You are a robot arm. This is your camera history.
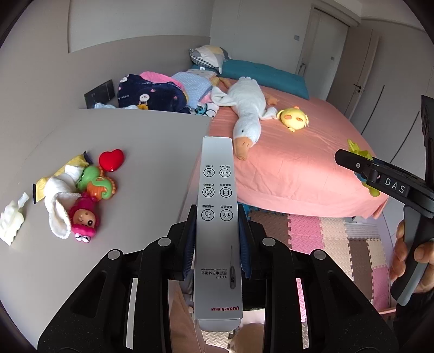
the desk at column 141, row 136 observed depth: 322 millimeters
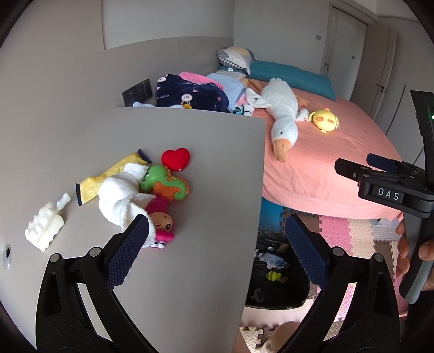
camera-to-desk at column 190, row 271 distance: 162 millimeters
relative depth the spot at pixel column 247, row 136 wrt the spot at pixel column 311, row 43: -1474 millimeters
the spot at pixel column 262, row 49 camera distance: 2139 millimeters
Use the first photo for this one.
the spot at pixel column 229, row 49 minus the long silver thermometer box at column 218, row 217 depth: 2110 millimeters
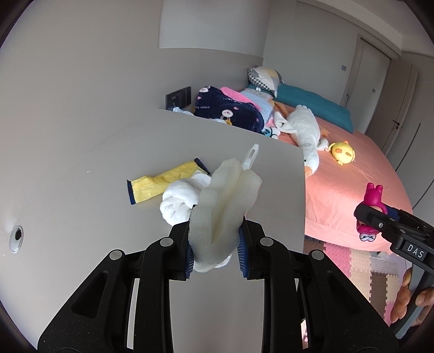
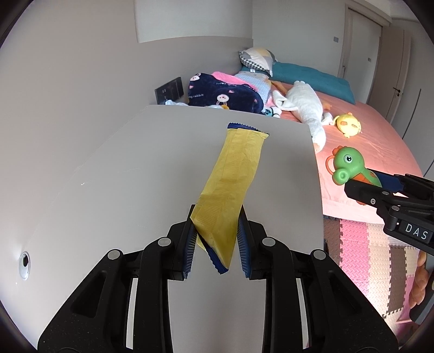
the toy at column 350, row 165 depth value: 123 millimeters
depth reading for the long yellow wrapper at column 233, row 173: 123 millimeters
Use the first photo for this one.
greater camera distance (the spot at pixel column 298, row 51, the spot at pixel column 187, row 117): the spot at pixel column 298, row 51
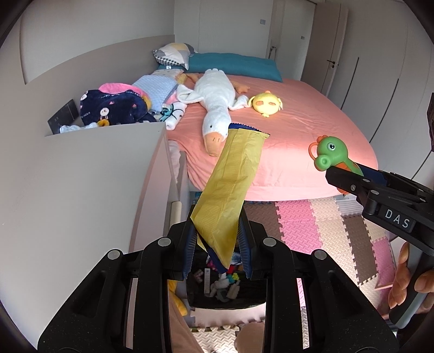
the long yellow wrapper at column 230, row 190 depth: 112 millimeters
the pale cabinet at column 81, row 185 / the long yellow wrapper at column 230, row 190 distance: 281 millimeters
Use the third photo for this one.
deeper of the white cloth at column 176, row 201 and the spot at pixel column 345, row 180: the spot at pixel column 345, row 180
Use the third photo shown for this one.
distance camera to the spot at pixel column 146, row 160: 322 millimeters
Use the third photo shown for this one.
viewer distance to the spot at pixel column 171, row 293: 154 millimeters
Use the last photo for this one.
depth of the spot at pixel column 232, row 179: 121 millimeters
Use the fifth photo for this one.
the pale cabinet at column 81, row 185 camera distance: 228 millimeters
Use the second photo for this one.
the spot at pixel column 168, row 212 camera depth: 215 millimeters
